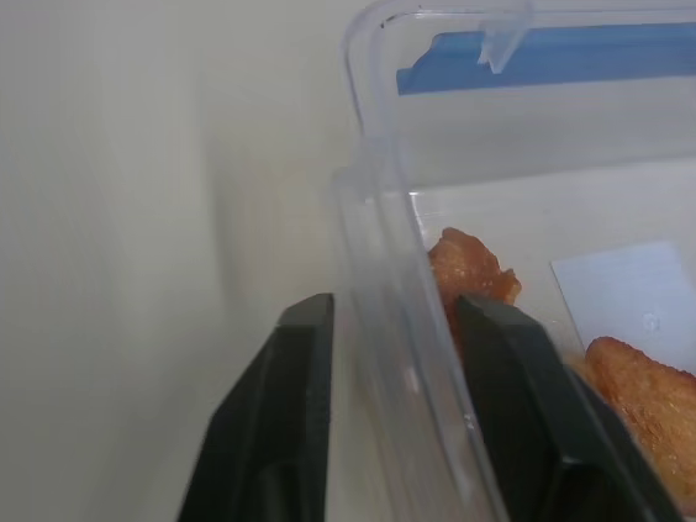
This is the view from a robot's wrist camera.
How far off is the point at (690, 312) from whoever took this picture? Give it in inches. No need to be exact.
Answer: About 6 in
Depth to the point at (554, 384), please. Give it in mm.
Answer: About 65 mm
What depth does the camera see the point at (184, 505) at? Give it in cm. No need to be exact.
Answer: About 6 cm
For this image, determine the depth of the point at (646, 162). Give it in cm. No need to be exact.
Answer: About 17 cm
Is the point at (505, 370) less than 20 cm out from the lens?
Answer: Yes
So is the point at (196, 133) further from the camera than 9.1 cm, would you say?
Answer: Yes
